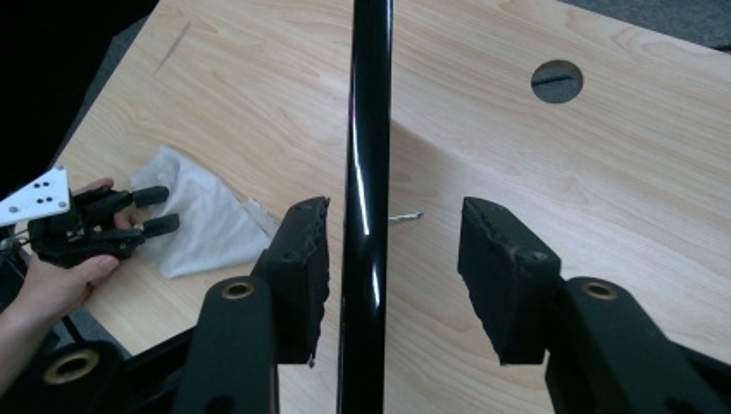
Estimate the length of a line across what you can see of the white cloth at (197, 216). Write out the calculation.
True size ≈ 13.3 cm
Opposite edges: (160, 271), (220, 182)
Size in pixels = √((220 − 160)² + (271 − 182)²) = 107 px
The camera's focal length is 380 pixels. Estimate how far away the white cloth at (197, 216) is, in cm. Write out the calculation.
Depth = focal length × true size ÷ size in pixels = 380 × 13.3 ÷ 107 = 47.2 cm
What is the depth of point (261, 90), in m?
0.48
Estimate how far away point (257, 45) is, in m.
0.49
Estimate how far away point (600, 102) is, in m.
0.37
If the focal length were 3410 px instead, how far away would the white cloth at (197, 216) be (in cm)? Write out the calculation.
Depth = focal length × true size ÷ size in pixels = 3410 × 13.3 ÷ 107 = 423.9 cm
